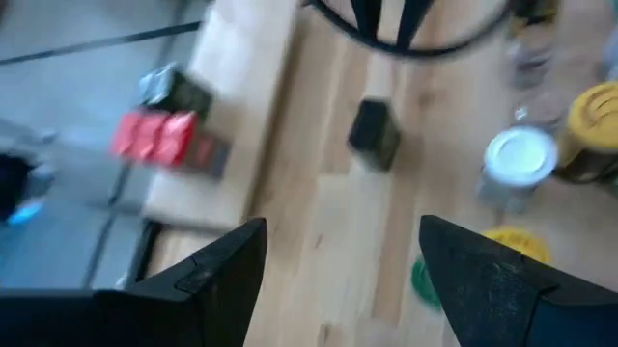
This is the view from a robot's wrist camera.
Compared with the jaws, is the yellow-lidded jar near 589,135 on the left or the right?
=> right
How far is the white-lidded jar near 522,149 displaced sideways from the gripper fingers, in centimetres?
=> 14.7 right
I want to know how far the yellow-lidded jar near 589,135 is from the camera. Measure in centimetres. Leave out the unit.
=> 21.9
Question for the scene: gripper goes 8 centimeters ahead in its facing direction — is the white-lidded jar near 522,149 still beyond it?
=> Yes
